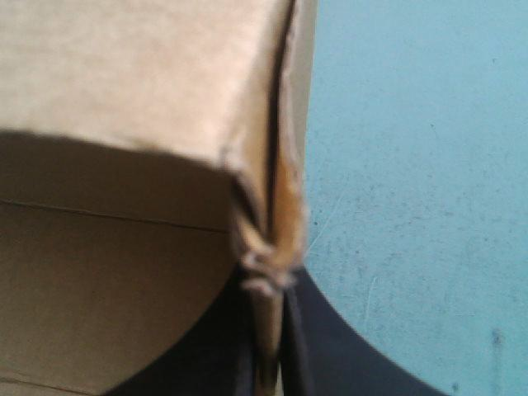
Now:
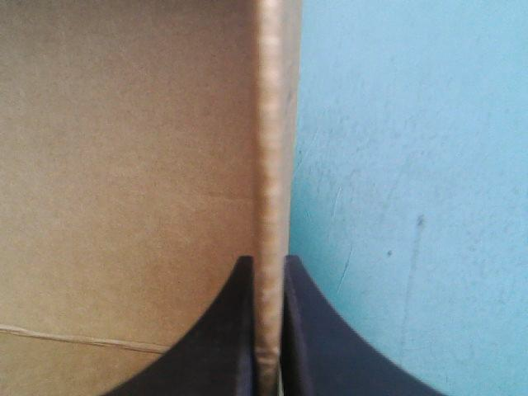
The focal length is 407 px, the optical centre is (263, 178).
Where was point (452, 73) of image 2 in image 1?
[509, 145]
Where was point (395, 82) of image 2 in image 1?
[439, 149]
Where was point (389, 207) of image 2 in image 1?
[448, 313]
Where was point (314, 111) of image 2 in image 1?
[336, 174]
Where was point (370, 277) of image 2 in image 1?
out of view
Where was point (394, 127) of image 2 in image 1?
[444, 202]
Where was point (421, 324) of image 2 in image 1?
out of view
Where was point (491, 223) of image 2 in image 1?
out of view
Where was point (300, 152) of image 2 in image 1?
[317, 223]
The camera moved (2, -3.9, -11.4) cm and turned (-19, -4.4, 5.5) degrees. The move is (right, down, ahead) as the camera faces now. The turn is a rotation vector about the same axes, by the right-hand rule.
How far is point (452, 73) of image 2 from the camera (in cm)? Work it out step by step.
Match in image 1: (509, 145)
Lens distortion: small
With the camera's turn undone = (509, 145) rotated by (19, 4.4, -5.5) degrees = (570, -36)
Shift in x = 570 − 452 = 118 px
Pixels from centre = 570 − 263 = 307 px
Depth = (focal length × move right − pixels from centre × move ahead) ÷ shift = (407 × 2 − 307 × (-11.4)) ÷ 118 = (814 − (-3499.8)) ÷ 118 = 4313.8 ÷ 118 = 36.6 cm
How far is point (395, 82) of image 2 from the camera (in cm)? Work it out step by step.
Match in image 1: (439, 149)
Lens distortion: small
With the camera's turn undone = (439, 149) rotated by (19, 4.4, -5.5) degrees = (485, -21)
Shift in y = -21 − 82 = -103 px
Pixels from centre = -21 − 178 = -199 px
Depth = (focal length × move down − pixels from centre × move ahead) ÷ shift = (407 × (-3.9) − (-199) × (-11.4)) ÷ (-103) = (-1587.3 − 2268.6) ÷ (-103) = -3855.9 ÷ (-103) = 37.4 cm
